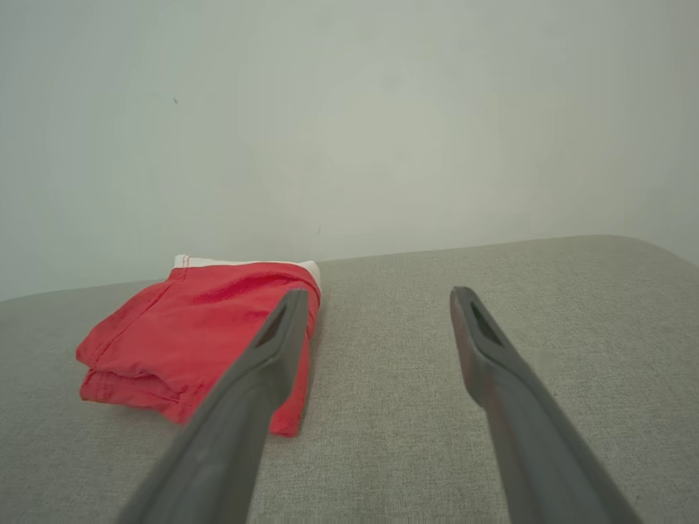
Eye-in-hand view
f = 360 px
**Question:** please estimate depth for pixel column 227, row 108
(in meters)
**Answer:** around 0.61 m

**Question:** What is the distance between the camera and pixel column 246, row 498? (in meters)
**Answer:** around 0.07 m

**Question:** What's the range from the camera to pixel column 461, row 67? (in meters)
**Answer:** around 0.53 m

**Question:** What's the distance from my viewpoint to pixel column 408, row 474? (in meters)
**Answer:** around 0.19 m

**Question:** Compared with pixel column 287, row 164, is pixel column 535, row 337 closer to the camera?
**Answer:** yes

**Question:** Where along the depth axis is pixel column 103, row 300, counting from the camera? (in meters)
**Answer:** around 0.49 m

